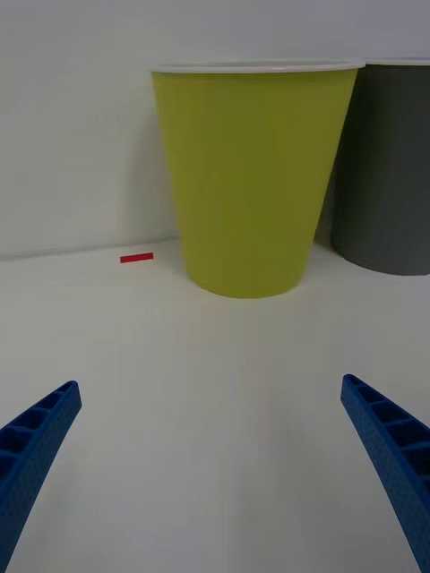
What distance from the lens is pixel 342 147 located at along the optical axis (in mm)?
432

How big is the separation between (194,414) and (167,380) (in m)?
0.043

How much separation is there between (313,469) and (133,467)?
4.79 inches

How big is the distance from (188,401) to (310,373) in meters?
0.109

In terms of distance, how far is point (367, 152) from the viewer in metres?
0.392

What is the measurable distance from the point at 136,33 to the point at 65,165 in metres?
0.169

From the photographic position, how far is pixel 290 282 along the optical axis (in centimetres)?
41.3

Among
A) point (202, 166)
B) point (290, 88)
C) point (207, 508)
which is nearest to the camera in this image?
point (207, 508)

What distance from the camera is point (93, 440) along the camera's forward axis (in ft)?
0.840

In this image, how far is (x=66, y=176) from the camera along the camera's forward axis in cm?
44.3

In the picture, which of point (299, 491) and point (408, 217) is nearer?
point (299, 491)

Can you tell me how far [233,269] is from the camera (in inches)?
15.15

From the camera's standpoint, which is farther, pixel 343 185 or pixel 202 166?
pixel 343 185

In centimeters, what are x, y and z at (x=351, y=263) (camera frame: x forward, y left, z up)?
(47.0, -18.4, 3.3)

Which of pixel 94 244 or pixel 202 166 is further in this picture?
pixel 94 244

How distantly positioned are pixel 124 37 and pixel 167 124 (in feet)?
0.471

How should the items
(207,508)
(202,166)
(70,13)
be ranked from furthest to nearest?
1. (70,13)
2. (202,166)
3. (207,508)

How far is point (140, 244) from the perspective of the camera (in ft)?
1.694

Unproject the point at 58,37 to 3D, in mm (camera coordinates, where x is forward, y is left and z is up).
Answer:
(366, 163, 264)

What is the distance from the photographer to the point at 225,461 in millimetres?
241

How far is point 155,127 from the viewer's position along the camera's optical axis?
0.433 meters

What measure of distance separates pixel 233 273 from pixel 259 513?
9.17 inches

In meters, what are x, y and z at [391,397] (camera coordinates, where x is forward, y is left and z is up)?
(0.285, -0.144, -0.089)
